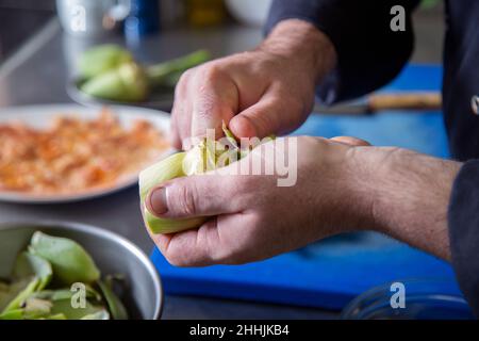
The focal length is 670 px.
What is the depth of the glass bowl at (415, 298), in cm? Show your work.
Opposite edges: (342, 311), (472, 312)
Real span ≈ 16.2 cm
Span in pixels = √((472 − 342)² + (312 − 311)²) = 130 px
Distance = focal length × real span ÷ span in pixels = 670 × 16.2 ÷ 130 = 83.5 cm
